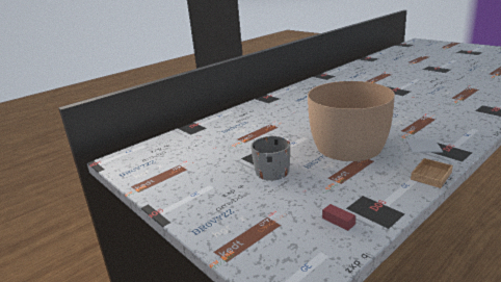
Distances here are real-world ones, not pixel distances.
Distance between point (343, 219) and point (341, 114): 248 millimetres
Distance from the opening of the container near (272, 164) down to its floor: 65 millimetres
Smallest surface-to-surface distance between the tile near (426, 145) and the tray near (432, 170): 57 millimetres
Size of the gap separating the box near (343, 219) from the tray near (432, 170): 198 millimetres
